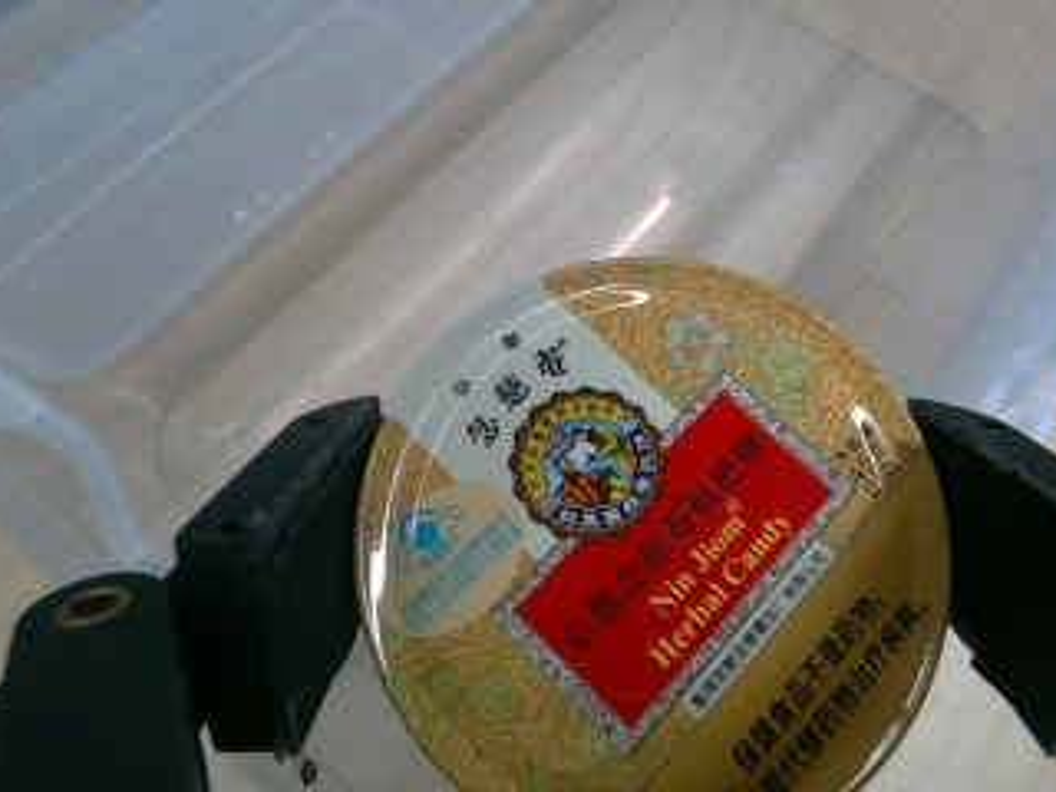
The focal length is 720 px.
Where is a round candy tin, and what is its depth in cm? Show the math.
Location: (651, 536)
Opposite edges: (361, 524), (942, 524)
Apparent size = 942 − 361 = 581 px
Actual size ≈ 6.5 cm
Depth = focal length × actual size / apparent size = 720 × 6.5 / 581 = 8.1 cm
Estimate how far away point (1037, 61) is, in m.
0.311
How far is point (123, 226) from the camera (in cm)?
25.8
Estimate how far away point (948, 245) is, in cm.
27.3
